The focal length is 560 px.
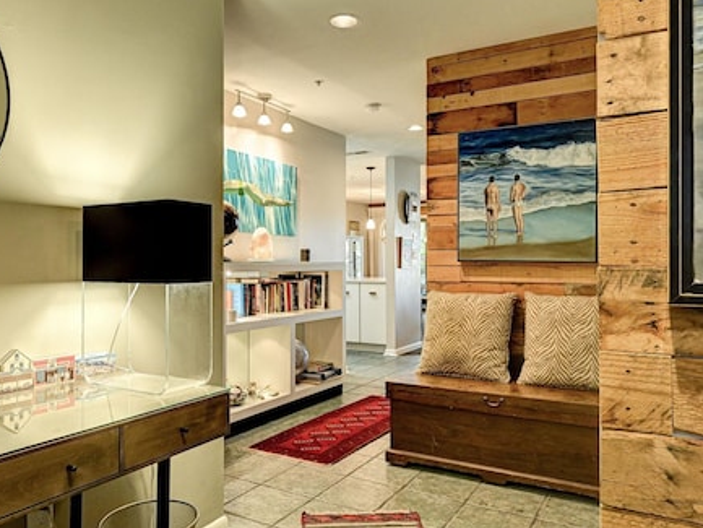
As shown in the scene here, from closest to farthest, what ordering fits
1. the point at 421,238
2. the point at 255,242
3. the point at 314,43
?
the point at 314,43, the point at 255,242, the point at 421,238

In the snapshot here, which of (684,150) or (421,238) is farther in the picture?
(421,238)

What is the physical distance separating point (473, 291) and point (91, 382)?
8.65 feet

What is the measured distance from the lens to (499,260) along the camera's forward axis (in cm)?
375

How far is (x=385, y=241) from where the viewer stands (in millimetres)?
7070

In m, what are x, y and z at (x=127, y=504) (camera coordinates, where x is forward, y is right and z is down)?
(2.05, -0.84, 0.90)

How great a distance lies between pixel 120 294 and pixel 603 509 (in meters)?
1.71

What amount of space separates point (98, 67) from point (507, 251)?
2659mm

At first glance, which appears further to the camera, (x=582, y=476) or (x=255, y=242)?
(x=255, y=242)

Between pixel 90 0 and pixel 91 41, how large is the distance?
0.14 meters

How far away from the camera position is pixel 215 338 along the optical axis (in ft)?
8.39

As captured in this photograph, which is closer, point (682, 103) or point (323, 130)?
point (682, 103)

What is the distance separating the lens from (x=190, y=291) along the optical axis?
2.22 metres

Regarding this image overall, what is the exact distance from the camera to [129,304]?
2.10m

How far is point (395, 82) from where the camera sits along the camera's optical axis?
437cm

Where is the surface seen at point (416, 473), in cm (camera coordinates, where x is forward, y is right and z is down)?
(323, 38, 123)

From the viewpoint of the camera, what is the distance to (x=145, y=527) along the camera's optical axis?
2001mm

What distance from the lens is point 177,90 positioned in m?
2.34

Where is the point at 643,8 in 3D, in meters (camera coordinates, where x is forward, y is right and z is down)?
(1.13, 0.58, -0.50)

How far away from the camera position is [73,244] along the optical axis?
6.18 feet

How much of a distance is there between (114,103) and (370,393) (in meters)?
3.75

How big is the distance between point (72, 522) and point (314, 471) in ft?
5.50

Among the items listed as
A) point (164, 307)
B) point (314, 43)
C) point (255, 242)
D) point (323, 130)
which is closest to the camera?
point (164, 307)
